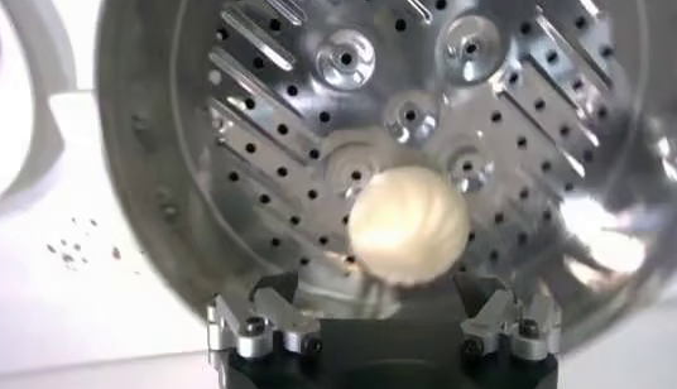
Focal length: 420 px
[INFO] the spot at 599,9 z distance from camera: 21.7 centimeters.
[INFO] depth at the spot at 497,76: 23.9 centimeters.
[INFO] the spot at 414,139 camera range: 25.9 centimeters.
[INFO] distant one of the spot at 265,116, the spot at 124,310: The spot at 124,310.
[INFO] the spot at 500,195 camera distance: 27.2 centimeters.
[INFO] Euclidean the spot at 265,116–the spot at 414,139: 9.3 centimeters.
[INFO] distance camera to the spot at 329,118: 25.5 centimeters.
